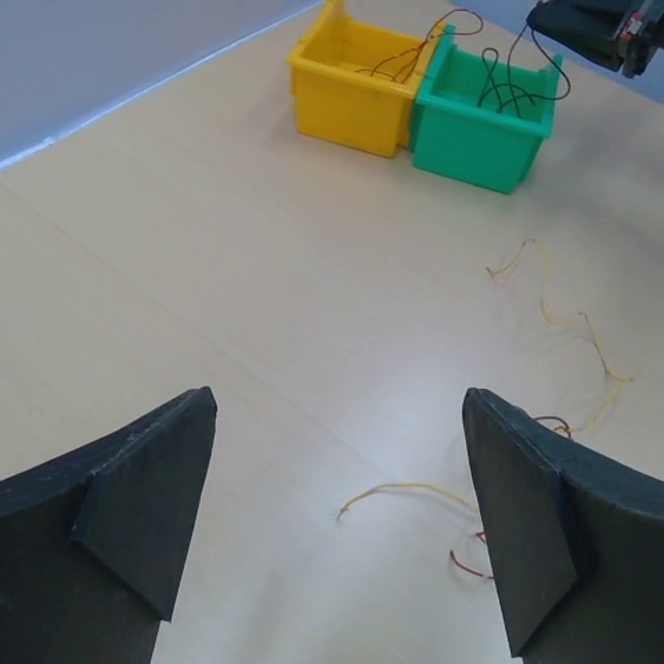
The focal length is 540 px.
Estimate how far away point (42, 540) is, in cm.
7.1
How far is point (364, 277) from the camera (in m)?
0.45
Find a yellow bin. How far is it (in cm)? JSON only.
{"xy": [350, 90], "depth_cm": 48.1}
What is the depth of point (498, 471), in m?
0.12
